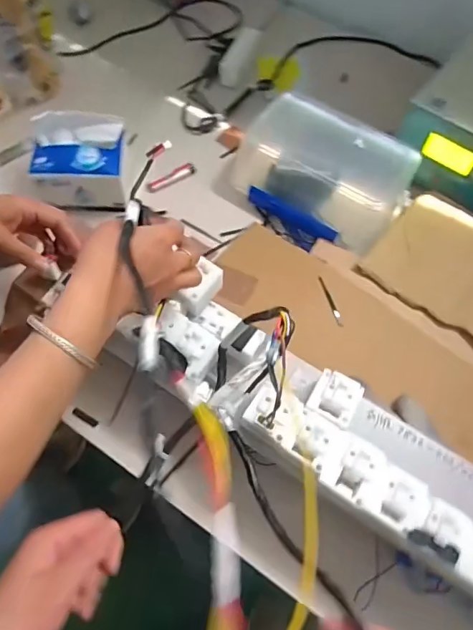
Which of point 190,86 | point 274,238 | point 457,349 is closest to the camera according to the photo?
point 457,349

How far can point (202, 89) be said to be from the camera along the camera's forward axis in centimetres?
82.2

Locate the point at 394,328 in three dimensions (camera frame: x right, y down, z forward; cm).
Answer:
(20.8, 1.8, 60.7)

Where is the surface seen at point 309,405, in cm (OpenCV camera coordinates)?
(7.2, 9.0, 45.9)

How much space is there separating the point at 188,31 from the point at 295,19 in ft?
0.70

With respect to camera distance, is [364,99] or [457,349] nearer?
[457,349]

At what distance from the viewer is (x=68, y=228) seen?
52.4 cm

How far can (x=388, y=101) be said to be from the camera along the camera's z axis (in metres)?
0.85

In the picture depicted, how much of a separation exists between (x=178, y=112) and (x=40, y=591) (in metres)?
0.72

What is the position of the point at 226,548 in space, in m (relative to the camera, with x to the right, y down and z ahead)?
(-0.005, 0.110, 0.217)

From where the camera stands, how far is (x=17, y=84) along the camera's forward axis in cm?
73.9

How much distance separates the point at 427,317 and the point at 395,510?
28.5cm

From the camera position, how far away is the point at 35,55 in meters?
0.74

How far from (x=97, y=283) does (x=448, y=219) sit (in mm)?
526

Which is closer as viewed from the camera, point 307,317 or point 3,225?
point 3,225

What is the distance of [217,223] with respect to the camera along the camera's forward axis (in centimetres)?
69.8

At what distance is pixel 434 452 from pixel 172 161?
553mm

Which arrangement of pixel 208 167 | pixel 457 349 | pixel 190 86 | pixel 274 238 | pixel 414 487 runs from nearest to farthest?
pixel 414 487 → pixel 457 349 → pixel 274 238 → pixel 208 167 → pixel 190 86

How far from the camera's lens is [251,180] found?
704mm

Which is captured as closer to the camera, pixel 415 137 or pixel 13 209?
pixel 13 209

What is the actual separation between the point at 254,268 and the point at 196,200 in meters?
0.16

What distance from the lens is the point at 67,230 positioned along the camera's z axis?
0.52 metres

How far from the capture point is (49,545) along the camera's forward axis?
12.85 inches
